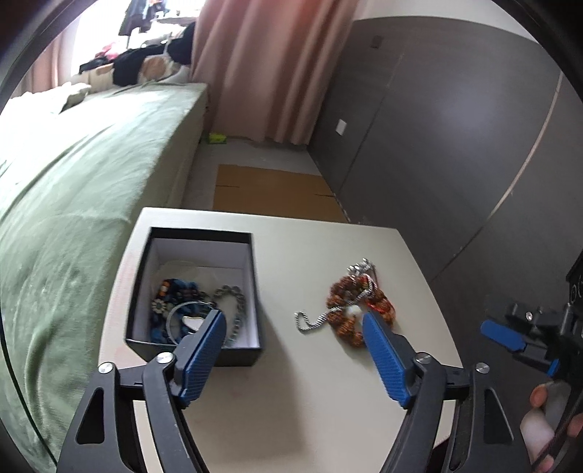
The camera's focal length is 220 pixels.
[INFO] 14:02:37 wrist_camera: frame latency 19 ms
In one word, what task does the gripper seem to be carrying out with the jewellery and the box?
Tidying
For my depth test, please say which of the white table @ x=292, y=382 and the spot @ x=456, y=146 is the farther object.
The spot @ x=456, y=146
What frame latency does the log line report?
The log line reports a frame latency of 19 ms.
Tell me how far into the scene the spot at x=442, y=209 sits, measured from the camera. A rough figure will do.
Approximately 61 cm
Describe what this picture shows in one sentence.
A gripper with blue-tipped fingers is held over a white table with a pile of beaded jewellery and an open black box holding more jewellery, beside a bed with a green cover.
